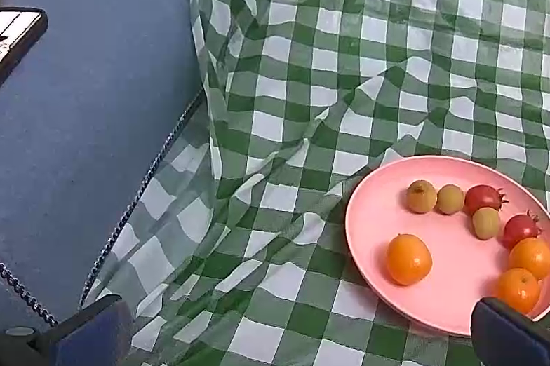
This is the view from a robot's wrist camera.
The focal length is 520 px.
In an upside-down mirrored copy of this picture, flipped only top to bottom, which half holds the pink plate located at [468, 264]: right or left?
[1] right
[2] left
[1]

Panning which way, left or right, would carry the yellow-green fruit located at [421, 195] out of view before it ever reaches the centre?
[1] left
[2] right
[1]

